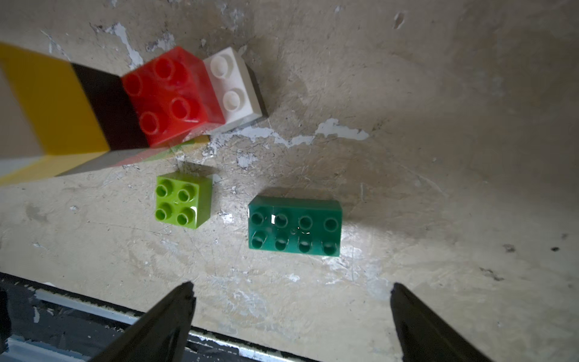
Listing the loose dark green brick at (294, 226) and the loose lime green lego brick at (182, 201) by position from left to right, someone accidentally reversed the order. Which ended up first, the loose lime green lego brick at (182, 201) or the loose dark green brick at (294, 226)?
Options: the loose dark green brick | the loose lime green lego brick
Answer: the loose dark green brick
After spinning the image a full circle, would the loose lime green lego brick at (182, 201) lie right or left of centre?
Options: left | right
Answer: left
